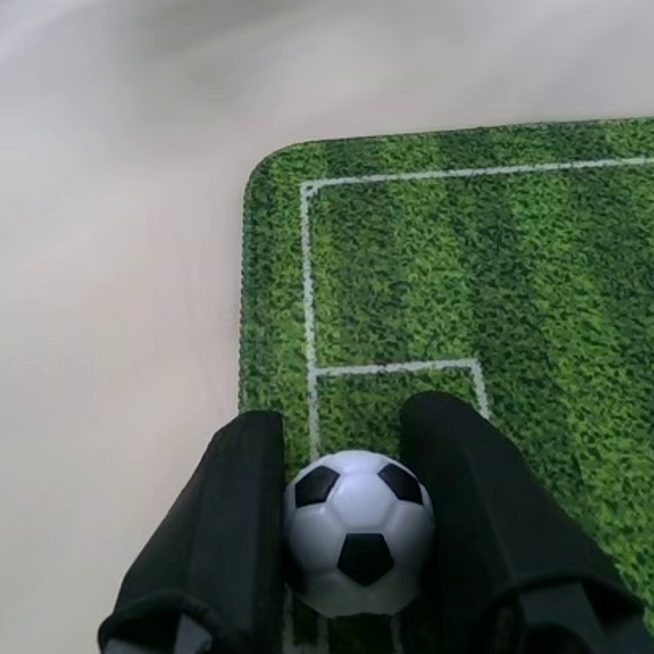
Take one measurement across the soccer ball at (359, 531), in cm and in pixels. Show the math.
Physical span ≈ 2.0 cm
Edge pixels: (355, 449), (364, 612)
Span in the image = √((364 − 355)² + (612 − 449)²) = 163 px
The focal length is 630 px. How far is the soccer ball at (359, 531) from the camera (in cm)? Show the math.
Depth = focal length × physical span / span in the image = 630 × 2.0 / 163 = 7.7 cm
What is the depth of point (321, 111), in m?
0.15
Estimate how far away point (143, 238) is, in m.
0.13
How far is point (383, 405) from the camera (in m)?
0.11
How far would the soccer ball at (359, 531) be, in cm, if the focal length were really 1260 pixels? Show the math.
Depth = focal length × physical span / span in the image = 1260 × 2.0 / 163 = 15.5 cm
